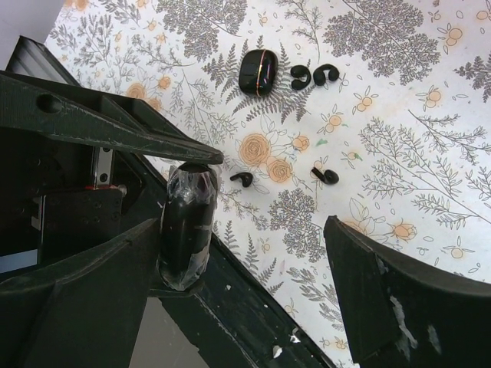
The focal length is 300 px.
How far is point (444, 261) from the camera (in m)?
0.28
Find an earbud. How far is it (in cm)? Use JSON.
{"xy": [299, 70], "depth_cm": 33.3}
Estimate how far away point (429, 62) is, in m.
0.29
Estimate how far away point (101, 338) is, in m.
0.09
